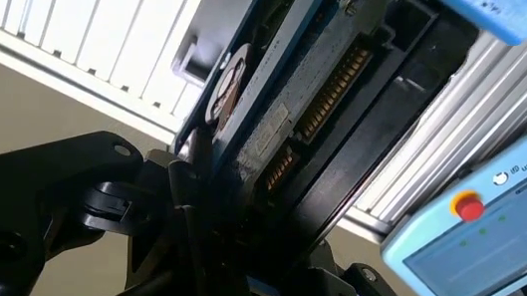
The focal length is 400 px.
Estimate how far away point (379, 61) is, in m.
0.092
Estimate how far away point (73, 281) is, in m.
1.539
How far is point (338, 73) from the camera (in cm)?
9.9
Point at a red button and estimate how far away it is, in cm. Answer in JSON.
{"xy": [469, 206], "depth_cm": 47.0}
